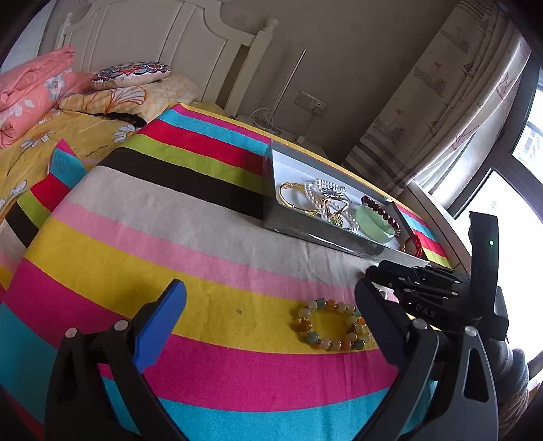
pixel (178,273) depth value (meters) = 0.138
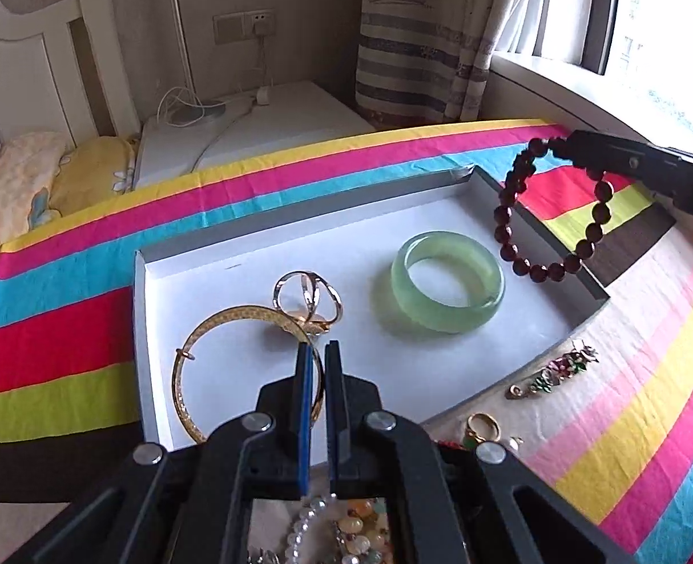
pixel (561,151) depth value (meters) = 0.150
